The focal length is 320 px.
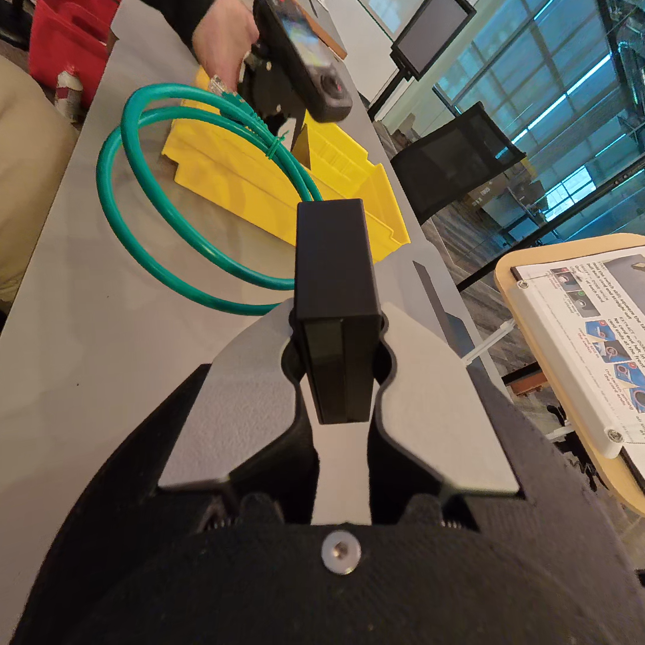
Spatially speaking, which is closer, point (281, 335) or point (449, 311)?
point (281, 335)

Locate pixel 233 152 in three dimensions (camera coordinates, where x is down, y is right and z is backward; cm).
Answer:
(-16.8, -8.6, -32.9)

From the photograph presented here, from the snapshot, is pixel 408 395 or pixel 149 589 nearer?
pixel 149 589

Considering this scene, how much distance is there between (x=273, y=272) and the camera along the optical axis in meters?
0.390

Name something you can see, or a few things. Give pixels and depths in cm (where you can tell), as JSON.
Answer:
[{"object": "red bin", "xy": [67, 34], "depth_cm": 111.1}, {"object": "wooden board", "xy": [519, 311], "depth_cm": 38.8}, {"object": "grey table", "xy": [92, 341], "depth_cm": 22.9}, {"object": "black switch", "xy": [331, 254], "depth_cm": 10.0}, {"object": "looped green ethernet cord", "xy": [167, 213]}]

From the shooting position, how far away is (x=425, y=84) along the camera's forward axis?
4431 mm

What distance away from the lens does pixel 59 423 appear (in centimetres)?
19.4

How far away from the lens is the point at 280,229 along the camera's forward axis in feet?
1.358

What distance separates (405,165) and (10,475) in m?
1.571

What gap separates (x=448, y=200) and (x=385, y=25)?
4.466 metres

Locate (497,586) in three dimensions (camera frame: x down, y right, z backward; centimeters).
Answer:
(3.8, 2.5, -4.4)

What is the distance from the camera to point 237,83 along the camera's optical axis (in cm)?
34.1

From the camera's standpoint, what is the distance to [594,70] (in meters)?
4.595

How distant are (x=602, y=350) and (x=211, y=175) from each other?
0.470m

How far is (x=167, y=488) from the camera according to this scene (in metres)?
0.062

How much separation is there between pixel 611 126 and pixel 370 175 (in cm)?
646.1

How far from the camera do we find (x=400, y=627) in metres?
0.040

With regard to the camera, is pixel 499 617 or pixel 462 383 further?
pixel 462 383
